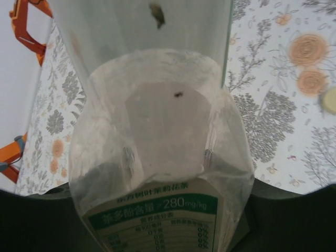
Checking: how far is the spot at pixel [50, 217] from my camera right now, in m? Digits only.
0.05

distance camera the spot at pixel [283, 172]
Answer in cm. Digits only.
25

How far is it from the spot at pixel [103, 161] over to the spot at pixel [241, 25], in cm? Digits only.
29

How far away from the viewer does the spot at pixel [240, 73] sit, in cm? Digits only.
29

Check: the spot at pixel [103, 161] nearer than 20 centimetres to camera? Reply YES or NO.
YES

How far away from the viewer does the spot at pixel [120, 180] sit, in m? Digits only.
0.08

